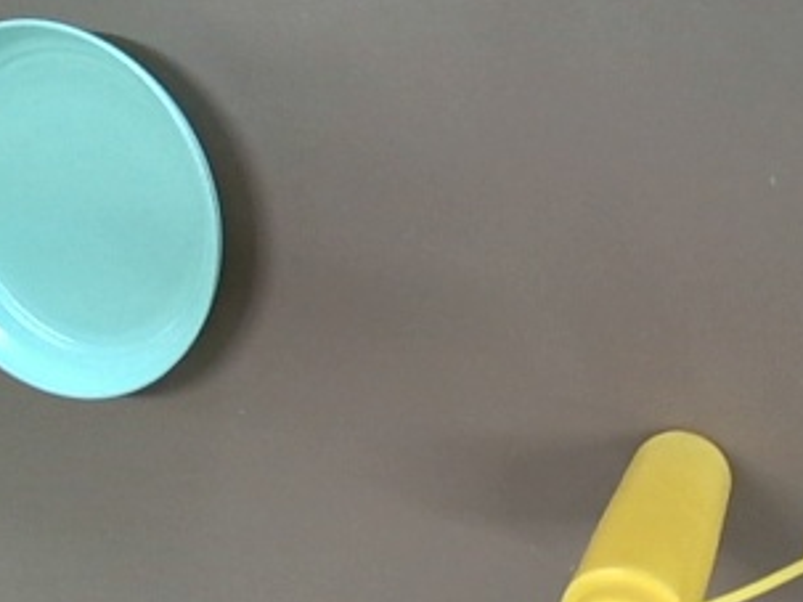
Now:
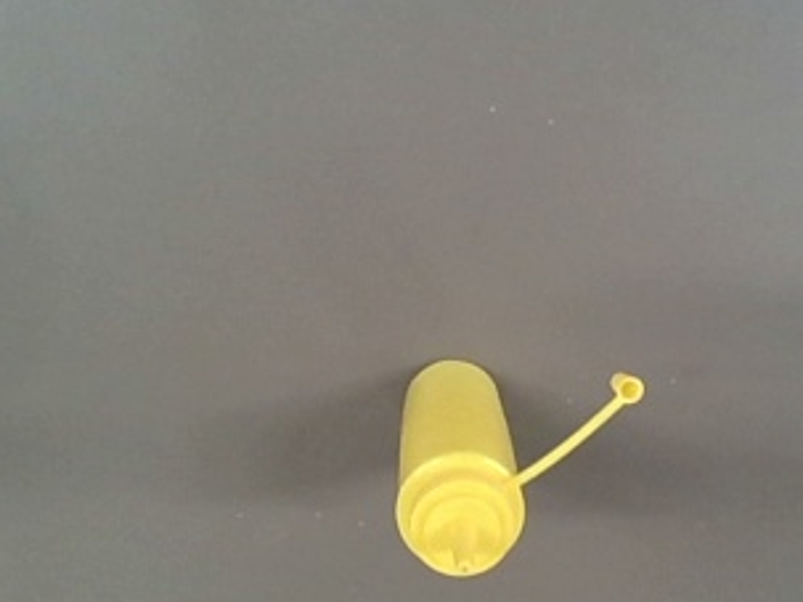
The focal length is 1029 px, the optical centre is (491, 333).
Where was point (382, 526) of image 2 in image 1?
hidden
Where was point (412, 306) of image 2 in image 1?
[656, 368]
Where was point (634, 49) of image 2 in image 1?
out of view
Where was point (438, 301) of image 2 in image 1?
[684, 368]
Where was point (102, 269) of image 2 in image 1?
[369, 279]
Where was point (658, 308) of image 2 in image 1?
out of view
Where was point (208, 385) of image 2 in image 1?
[449, 404]
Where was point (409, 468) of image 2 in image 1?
[585, 565]
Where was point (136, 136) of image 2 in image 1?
[413, 160]
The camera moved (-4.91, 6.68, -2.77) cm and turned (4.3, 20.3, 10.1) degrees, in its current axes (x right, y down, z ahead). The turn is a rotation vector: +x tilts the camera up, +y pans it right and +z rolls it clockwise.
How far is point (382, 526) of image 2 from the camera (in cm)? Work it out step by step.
In image 1: hidden, so can't triangulate
Estimated depth ≈ 52.7 cm
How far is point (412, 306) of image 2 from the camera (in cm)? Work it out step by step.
In image 1: (656, 368)
Lens distortion: small
Without the rotation = (656, 368) rotated by (-4.3, -20.3, -10.1) degrees = (300, 449)
Disparity in y = 449 − 306 = 143 px
Pixels from centre = 449 − 333 = 116 px
Depth = (focal length × move down − pixels from centre × move ahead) ÷ disparity = (1029 × 6.68 − 116 × (-2.77)) ÷ 143 = (6873.72 − (-321.32)) ÷ 143 = 7195.04 ÷ 143 = 50.3 cm
